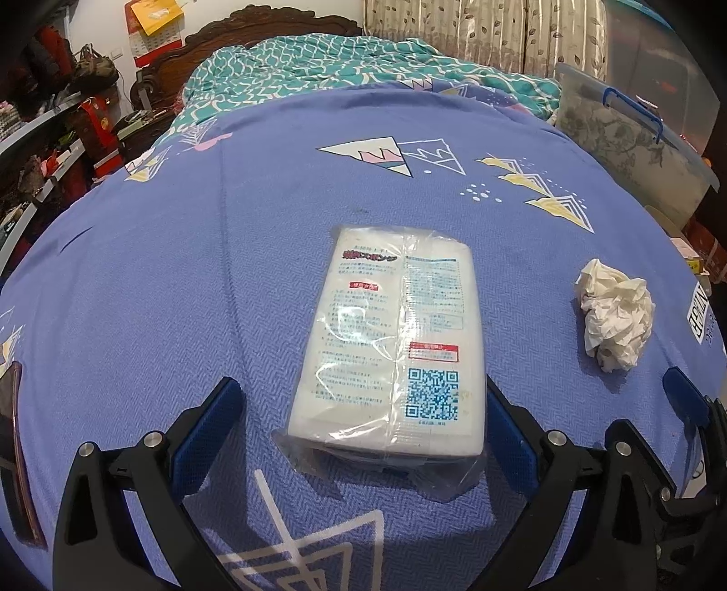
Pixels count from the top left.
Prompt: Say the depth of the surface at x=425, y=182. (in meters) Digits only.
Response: 0.215

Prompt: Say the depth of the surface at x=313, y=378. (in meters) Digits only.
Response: 0.084

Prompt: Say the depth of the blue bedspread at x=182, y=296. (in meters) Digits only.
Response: 0.145

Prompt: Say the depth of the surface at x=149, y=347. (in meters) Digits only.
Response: 0.125

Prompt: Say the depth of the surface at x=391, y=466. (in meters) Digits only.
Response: 0.085

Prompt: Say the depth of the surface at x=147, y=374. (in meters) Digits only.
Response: 0.115

